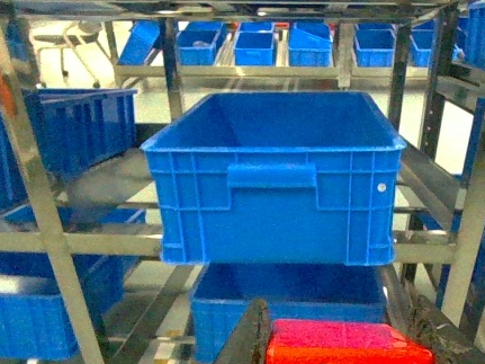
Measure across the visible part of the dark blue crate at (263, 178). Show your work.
True size ≈ 30.0 cm
Edge pixels: (154, 178), (394, 178)
Apparent size = 394 - 154 = 240 px
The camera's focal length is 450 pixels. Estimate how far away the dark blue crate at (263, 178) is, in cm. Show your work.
Depth = focal length * true size / apparent size = 450 * 30.0 / 240 = 56.2 cm
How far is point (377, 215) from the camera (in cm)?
58.3
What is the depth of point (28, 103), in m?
0.63
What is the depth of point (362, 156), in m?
0.54
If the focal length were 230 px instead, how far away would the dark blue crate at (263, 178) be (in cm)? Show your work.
Depth = focal length * true size / apparent size = 230 * 30.0 / 240 = 28.8 cm
